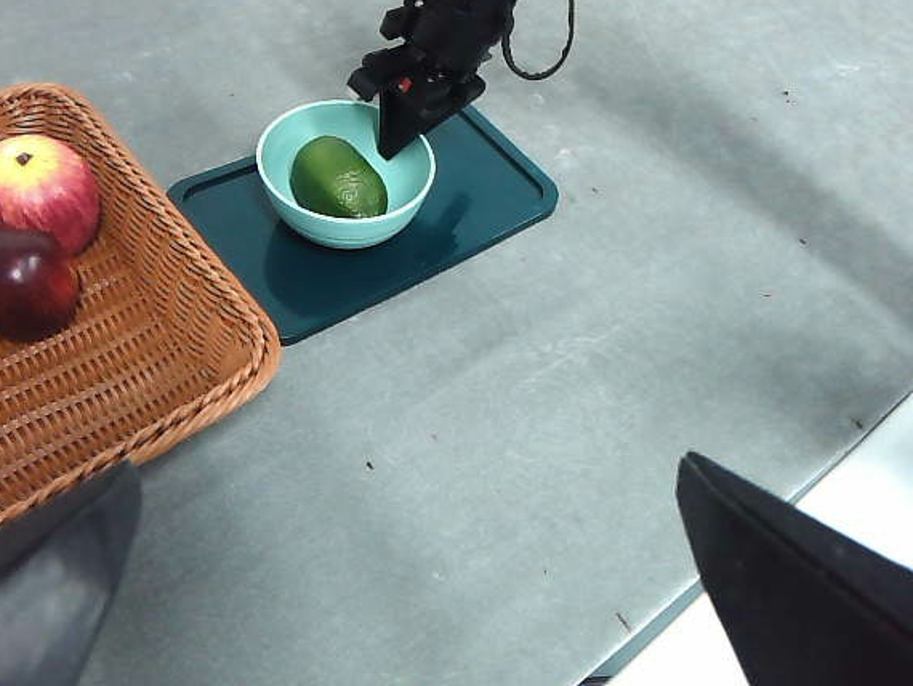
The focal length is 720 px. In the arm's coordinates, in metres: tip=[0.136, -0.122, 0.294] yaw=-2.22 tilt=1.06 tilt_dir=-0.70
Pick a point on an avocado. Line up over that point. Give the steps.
Avocado: pixel (338, 178)
Spot straight below the gripper: below the image
Gap right in the image ≈ -0.034 m
Gap up in the image ≈ 0.327 m
Image right, in the arm's axes = (cos(yaw), sin(yaw)) = (cos(-2.22), sin(-2.22)) = (-0.605, -0.797)
Image up, in the arm's axes = (-sin(yaw), cos(yaw)) = (0.797, -0.605)
Move = gap right · image right + gap up · image up = -0.034 · (-0.605, -0.797) + 0.327 · (0.797, -0.605) = (0.281, -0.171) m
Goal = tip + move = (0.136, -0.122) + (0.281, -0.171) = (0.417, -0.293) m
Length of the move = √(0.281² + (-0.171)²) = 0.329 m
Lined up already (within 0.02 m)? 0.329 ≥ 0.02, so no
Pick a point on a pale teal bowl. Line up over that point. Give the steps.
Pale teal bowl: pixel (308, 226)
Spot straight below the gripper: below the image
Gap right in the image ≈ -0.052 m
Gap up in the image ≈ 0.292 m
Image right, in the arm's axes = (cos(yaw), sin(yaw)) = (cos(-2.22), sin(-2.22)) = (-0.605, -0.797)
Image up, in the arm's axes = (-sin(yaw), cos(yaw)) = (0.797, -0.605)
Move = gap right · image right + gap up · image up = -0.052 · (-0.605, -0.797) + 0.292 · (0.797, -0.605) = (0.264, -0.135) m
Goal = tip + move = (0.136, -0.122) + (0.264, -0.135) = (0.400, -0.257) m
Length of the move = √(0.264² + (-0.135)²) = 0.297 m
Lined up already (within 0.02 m)? 0.297 ≥ 0.02, so no
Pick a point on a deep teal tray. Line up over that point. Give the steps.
Deep teal tray: pixel (489, 209)
Spot straight below the gripper: below the image
Gap right in the image ≈ 0.080 m
Gap up in the image ≈ 0.357 m
Image right, in the arm's axes = (cos(yaw), sin(yaw)) = (cos(-2.22), sin(-2.22)) = (-0.605, -0.797)
Image up, in the arm's axes = (-sin(yaw), cos(yaw)) = (0.797, -0.605)
Move = gap right · image right + gap up · image up = 0.080 · (-0.605, -0.797) + 0.357 · (0.797, -0.605) = (0.236, -0.280) m
Goal = tip + move = (0.136, -0.122) + (0.236, -0.280) = (0.372, -0.402) m
Length of the move = √(0.236² + (-0.280)²) = 0.366 m
Lined up already (within 0.02 m)? 0.366 ≥ 0.02, so no
